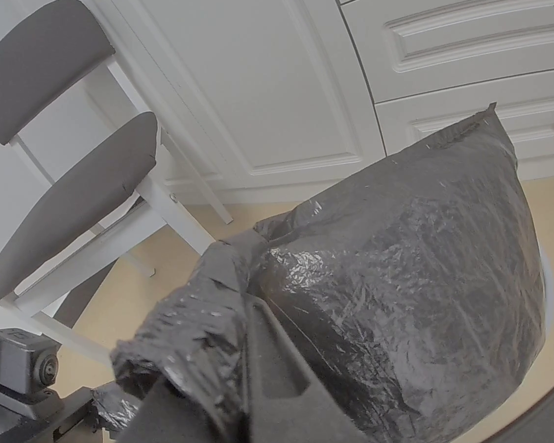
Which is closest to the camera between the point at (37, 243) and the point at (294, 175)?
the point at (37, 243)
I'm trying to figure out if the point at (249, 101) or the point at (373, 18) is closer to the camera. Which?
the point at (373, 18)
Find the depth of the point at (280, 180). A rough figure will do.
about 669 millimeters
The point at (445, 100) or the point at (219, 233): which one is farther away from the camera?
the point at (219, 233)
